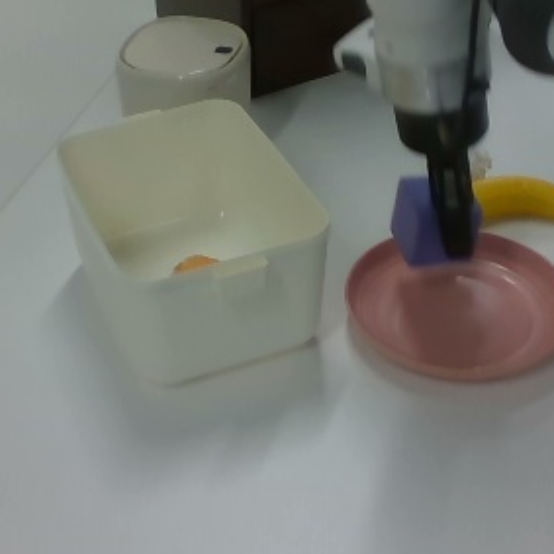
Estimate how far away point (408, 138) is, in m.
0.970
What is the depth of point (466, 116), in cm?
94.0
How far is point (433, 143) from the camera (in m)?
0.957
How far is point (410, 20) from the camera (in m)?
0.870
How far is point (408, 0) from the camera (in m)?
0.858
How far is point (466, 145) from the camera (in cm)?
96.0
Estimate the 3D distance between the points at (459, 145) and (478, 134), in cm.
2.0
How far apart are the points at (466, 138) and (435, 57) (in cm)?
9.3
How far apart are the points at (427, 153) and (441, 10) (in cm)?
14.4
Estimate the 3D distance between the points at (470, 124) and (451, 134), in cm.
1.7
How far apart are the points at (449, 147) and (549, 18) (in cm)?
19.3
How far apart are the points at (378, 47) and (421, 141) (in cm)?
9.2
